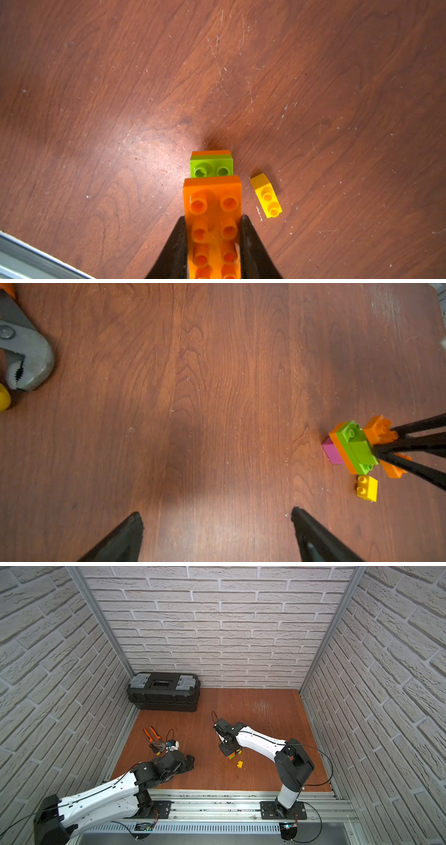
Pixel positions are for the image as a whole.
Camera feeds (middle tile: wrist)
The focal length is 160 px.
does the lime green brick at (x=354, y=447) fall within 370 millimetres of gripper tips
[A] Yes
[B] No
A
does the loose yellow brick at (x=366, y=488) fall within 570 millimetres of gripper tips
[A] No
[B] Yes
B
